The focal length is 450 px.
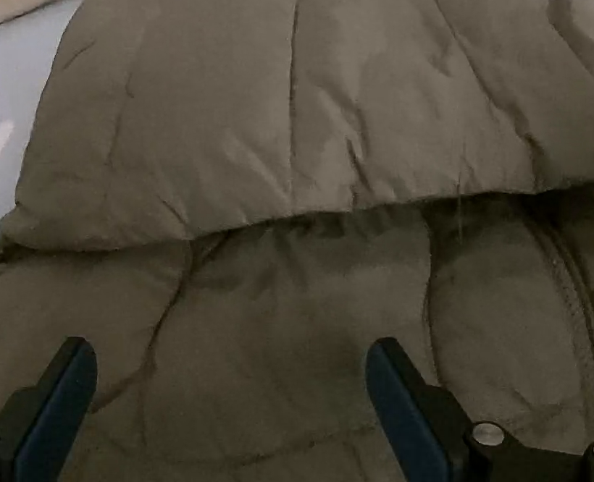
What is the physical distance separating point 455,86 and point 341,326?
93 millimetres

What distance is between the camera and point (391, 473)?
0.121 meters

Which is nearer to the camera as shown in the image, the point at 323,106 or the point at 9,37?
the point at 323,106

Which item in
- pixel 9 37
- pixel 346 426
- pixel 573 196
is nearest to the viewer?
pixel 346 426

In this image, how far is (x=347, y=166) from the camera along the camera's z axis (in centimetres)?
15.3

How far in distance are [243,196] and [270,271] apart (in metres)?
0.030

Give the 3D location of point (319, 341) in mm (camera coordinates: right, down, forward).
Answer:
(8, 34, 147)

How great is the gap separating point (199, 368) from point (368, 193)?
8.3cm

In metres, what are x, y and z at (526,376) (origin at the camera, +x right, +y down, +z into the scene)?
(0.080, 0.046, 0.133)

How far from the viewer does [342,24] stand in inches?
6.44

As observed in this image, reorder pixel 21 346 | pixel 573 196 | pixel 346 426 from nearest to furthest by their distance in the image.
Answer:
1. pixel 346 426
2. pixel 21 346
3. pixel 573 196

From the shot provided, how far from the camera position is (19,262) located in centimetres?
17.6

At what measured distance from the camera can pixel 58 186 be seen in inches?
6.60

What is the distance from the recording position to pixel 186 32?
184 mm

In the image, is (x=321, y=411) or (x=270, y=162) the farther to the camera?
(x=270, y=162)

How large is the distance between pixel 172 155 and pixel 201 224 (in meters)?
0.031

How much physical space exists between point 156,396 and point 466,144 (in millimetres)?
138

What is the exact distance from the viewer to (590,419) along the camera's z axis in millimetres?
121

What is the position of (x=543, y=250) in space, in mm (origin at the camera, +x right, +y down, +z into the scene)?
(100, 5, 160)

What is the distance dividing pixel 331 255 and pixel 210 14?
0.122 meters

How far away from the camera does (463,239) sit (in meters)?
0.166

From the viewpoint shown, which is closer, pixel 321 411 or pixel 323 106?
pixel 321 411

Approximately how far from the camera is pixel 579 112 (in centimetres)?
13.9
